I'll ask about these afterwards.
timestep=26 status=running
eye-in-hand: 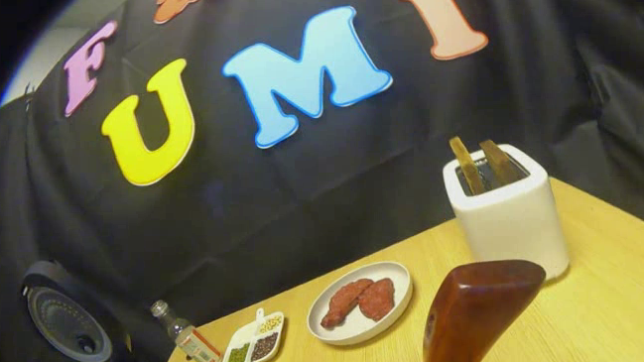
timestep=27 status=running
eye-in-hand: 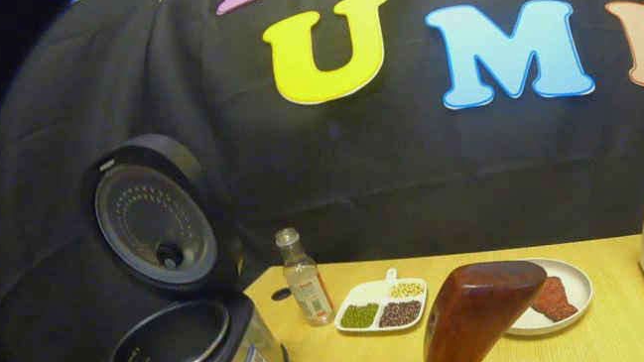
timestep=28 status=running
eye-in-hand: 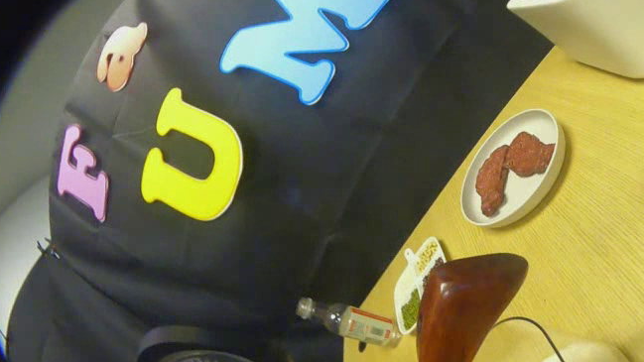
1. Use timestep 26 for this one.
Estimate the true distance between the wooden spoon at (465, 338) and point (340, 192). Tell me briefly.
roughly 73.7 cm
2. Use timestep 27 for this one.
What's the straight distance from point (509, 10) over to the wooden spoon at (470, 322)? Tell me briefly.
Roughly 86.6 cm.
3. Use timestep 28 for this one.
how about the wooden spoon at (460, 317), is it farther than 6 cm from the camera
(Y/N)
Y.
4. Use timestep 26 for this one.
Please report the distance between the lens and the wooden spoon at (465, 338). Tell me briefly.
7.9 cm, roughly.
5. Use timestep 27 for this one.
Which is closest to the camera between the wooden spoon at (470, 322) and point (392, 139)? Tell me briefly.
I'd say the wooden spoon at (470, 322).
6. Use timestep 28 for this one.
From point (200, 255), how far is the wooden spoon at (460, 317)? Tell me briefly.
Best guess: 93.9 cm.
